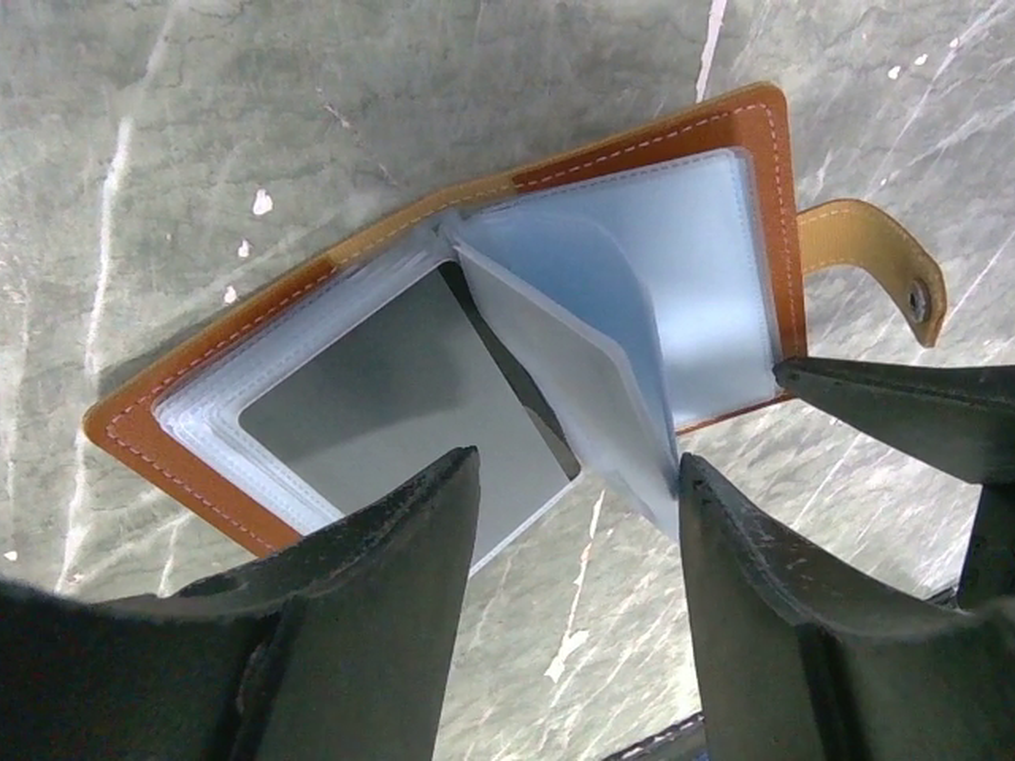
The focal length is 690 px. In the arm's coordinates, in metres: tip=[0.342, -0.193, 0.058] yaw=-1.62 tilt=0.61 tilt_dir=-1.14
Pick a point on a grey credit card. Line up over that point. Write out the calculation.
Grey credit card: pixel (395, 387)
Spot straight below the gripper: (512, 388)
Offset right in the image ~ -0.027 m
Offset up in the image ~ 0.009 m
Image right, in the arm's axes = (cos(yaw), sin(yaw)) = (cos(-1.62), sin(-1.62)) = (-0.049, -0.999)
Image up, in the arm's axes = (-sin(yaw), cos(yaw)) = (0.999, -0.049)
Move = offset right * image right + offset up * image up = -0.027 * (-0.049, -0.999) + 0.009 * (0.999, -0.049) = (0.010, 0.027) m
New position = tip + move = (0.342, -0.193) + (0.010, 0.027) = (0.352, -0.166) m
Distance to move = sqrt(0.010**2 + 0.027**2) = 0.029 m
Lined up before the move (within 0.02 m)? 0.029 >= 0.02, so no
